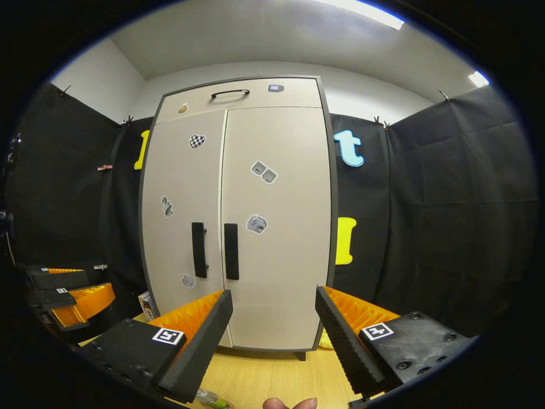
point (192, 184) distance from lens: 419 mm
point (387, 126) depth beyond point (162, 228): 657 mm
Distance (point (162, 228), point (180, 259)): 105 mm
